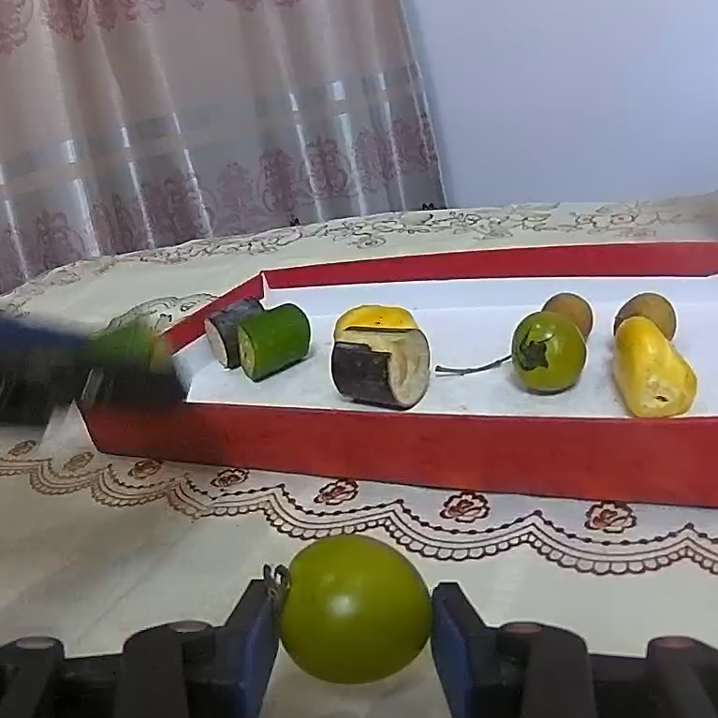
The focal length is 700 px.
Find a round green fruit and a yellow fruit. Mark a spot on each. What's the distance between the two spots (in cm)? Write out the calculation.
Round green fruit: at (354, 624), depth: about 12.6 cm
Yellow fruit: at (653, 381), depth: about 25.2 cm
Gap across the image: about 12.8 cm
Depth gap = 25.2 - 12.6 = 12.6 cm
Straight-line distance = sqrt(gap across the image^2 + depth gap^2) = sqrt(12.8^2 + 12.6^2) = 18.0 cm
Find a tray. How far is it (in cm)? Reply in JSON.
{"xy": [441, 451], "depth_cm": 24.5}
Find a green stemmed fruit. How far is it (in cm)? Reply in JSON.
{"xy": [550, 353], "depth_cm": 28.5}
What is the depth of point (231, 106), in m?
1.144
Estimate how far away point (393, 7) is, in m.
1.266
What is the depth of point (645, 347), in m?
0.254
